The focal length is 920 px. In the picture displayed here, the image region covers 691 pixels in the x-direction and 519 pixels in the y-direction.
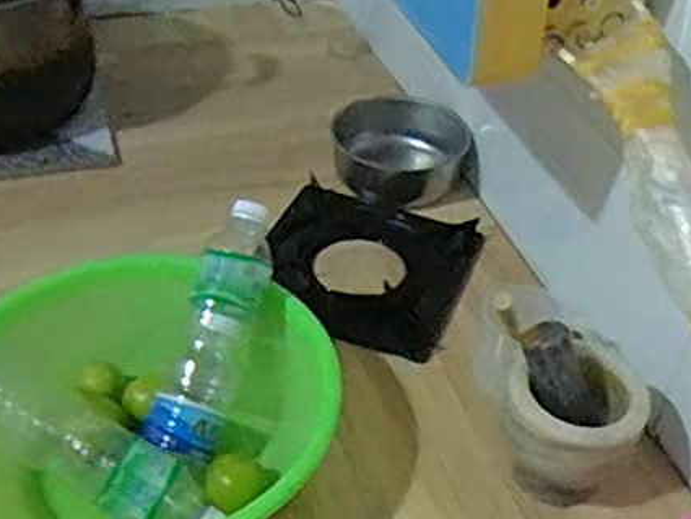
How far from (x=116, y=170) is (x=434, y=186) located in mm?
348

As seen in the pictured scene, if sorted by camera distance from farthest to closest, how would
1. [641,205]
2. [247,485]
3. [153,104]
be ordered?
[153,104] → [247,485] → [641,205]

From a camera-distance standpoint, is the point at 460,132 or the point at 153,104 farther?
the point at 153,104

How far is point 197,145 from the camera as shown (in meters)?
1.088

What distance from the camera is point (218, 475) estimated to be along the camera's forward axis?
2.267ft

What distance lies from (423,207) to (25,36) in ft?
1.540

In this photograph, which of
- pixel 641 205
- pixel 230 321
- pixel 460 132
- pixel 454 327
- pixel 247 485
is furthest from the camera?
pixel 460 132

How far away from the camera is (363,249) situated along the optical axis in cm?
93.9

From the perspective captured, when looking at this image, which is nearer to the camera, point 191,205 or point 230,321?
point 230,321

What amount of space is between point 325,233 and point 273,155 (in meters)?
0.176

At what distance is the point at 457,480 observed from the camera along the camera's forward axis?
731 mm

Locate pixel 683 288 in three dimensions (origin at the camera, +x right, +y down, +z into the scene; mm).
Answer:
(213, 19, 570)

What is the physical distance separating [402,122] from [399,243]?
0.544ft

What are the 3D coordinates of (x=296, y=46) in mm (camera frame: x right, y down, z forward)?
(-66, -290, 1285)

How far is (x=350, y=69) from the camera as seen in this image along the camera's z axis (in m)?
1.162

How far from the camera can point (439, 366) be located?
2.706ft

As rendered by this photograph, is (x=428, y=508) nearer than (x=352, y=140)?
Yes

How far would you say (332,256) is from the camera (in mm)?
934

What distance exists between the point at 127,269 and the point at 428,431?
285mm

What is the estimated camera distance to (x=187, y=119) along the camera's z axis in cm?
110.8

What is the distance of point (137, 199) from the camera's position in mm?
1007

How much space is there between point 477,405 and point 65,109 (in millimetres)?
721

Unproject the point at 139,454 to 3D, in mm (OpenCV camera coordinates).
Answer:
(-145, 137, 647)
